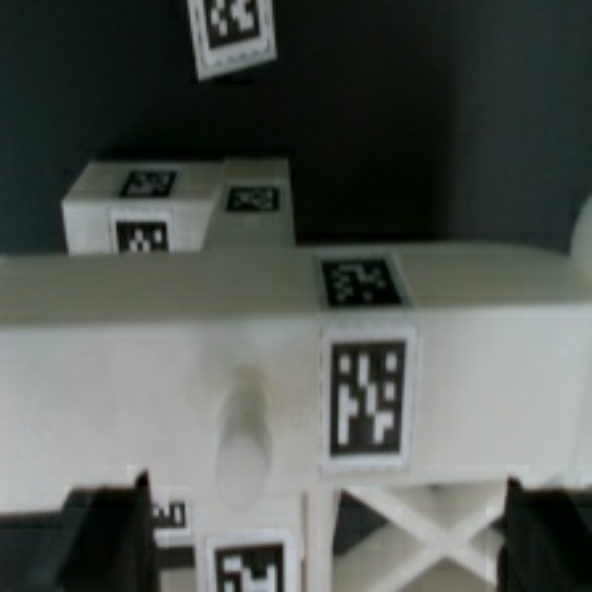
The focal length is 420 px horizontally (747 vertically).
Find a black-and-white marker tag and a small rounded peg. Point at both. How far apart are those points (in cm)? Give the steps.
Black-and-white marker tag: pixel (368, 397), depth: about 11.0 cm
Small rounded peg: pixel (244, 424), depth: about 9.4 cm
Offset across the image: about 3.1 cm
Depth offset = 11.0 - 9.4 = 1.6 cm
Straight-line distance = sqrt(offset across the image^2 + depth offset^2) = sqrt(3.1^2 + 1.6^2) = 3.5 cm
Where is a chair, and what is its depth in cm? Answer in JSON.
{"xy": [292, 331], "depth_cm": 10.4}
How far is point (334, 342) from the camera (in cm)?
10.6
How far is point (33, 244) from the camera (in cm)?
19.7
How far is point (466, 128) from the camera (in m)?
0.20
